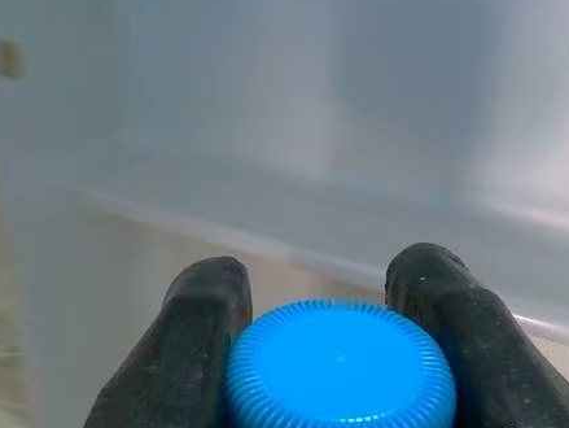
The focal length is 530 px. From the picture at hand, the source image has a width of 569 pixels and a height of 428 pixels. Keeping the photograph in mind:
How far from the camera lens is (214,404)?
0.193 feet

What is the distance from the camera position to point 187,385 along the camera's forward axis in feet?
0.196

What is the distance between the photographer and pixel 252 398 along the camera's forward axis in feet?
0.201

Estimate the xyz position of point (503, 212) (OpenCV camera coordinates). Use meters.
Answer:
(0.084, -0.001, 0.200)

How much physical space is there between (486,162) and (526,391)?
0.502 feet

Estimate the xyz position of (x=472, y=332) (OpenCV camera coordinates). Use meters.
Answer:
(0.024, 0.015, 0.067)

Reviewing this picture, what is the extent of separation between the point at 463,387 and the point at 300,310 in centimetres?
2.4

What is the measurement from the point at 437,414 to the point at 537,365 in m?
0.014

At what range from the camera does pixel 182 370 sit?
0.062 metres

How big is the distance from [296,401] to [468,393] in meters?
0.021

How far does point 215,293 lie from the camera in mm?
77

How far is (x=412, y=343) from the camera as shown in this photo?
2.65 inches

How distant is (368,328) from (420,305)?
0.54 inches

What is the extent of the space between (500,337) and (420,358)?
11mm

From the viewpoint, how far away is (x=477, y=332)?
6.7 centimetres

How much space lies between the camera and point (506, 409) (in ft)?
0.190

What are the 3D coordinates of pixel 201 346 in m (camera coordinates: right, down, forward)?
(-0.011, 0.017, 0.066)

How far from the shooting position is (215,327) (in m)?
0.070
